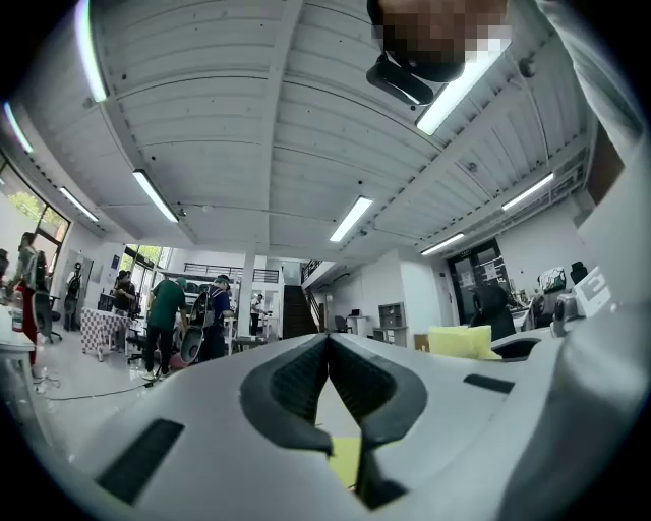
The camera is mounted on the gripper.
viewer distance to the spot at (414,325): 3.19 meters
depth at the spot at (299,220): 2.85 meters
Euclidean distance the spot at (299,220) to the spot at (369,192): 1.37 meters
